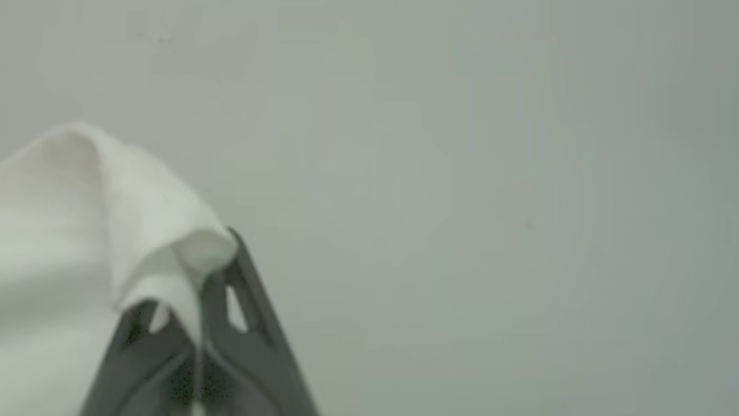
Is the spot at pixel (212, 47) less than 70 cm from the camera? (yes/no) yes
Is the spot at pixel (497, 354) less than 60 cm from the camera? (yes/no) yes
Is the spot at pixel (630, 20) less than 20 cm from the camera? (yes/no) no
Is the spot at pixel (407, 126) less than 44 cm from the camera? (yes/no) yes
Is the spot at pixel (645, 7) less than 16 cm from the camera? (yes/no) no
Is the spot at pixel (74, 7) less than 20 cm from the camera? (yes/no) no
